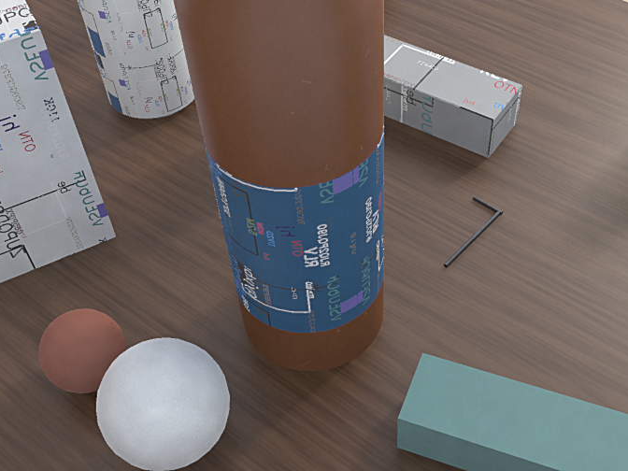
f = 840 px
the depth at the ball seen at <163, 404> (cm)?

41.6

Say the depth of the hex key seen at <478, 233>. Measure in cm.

55.5

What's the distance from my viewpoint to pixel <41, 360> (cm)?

47.3

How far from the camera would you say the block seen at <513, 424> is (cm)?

43.0

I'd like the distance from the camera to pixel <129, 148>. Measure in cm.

63.5

